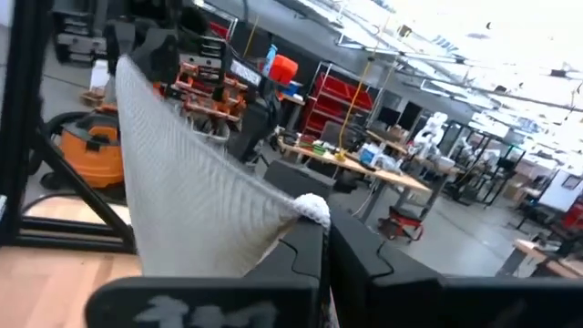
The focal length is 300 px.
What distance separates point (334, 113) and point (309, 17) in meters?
1.633

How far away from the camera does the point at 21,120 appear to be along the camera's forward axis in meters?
0.466

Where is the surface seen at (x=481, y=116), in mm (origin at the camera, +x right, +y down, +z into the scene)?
(3284, -864, 5105)

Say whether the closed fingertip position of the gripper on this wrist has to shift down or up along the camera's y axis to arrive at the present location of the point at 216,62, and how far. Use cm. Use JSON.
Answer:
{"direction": "up", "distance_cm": 14.4}

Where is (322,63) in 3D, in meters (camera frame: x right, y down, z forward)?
(0.494, -1.749, 5.037)

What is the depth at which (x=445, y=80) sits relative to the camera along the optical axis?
512.5 cm

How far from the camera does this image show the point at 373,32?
4.877m

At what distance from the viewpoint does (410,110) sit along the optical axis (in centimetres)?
515.4

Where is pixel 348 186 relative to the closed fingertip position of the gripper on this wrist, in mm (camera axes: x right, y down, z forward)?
(631, 221, 3318)

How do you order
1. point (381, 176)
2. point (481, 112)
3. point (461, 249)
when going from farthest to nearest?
point (481, 112) → point (461, 249) → point (381, 176)

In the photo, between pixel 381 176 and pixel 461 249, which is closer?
pixel 381 176

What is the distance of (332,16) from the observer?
4773 mm

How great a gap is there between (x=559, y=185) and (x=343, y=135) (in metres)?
3.810

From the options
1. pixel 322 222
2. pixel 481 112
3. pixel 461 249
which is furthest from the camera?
pixel 481 112

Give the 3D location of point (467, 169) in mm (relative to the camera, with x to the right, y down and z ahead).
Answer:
(3094, 59, 5194)

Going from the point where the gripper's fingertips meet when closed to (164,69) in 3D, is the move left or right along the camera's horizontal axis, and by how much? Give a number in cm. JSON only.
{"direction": "left", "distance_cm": 15.5}

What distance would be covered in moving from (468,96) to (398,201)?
271.0 centimetres

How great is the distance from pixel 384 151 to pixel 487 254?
2.454 m

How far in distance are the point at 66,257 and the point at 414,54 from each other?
544.5 cm

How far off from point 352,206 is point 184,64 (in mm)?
3501

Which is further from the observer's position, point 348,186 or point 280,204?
point 348,186

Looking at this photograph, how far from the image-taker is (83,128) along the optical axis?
1.972 metres

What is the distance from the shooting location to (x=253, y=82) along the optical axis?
0.635m

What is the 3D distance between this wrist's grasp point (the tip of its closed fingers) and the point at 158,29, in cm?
30.4

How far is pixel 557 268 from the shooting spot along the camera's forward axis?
2104 millimetres

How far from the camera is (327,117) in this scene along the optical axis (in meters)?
5.200
